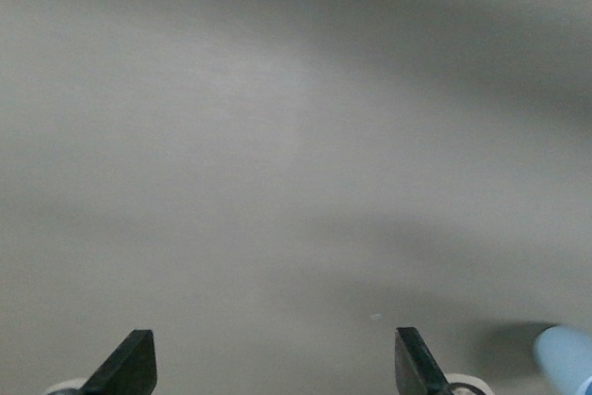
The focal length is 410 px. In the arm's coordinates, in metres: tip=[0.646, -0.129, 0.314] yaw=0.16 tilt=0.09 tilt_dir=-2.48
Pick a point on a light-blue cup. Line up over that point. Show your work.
Light-blue cup: at (591, 373)
Where the gripper would land: (314, 217)
Gap right in the picture ≈ 0.257 m
Gap up in the picture ≈ -0.130 m
Picture right, in the arm's axes = (cos(yaw), sin(yaw)) = (cos(0.16), sin(0.16)) = (0.987, 0.159)
Picture up, in the arm's axes = (-sin(yaw), cos(yaw)) = (-0.159, 0.987)
Move = gap right * picture right + gap up * picture up = 0.257 * (0.987, 0.159) + (-0.130) * (-0.159, 0.987) = (0.274, -0.087) m
Target = tip + move = (0.646, -0.129) + (0.274, -0.087) = (0.920, -0.216) m
Length of the move = sqrt(0.274^2 + (-0.087)^2) = 0.287 m
Lined up to begin with (within 0.02 m)? 0.287 >= 0.02, so no
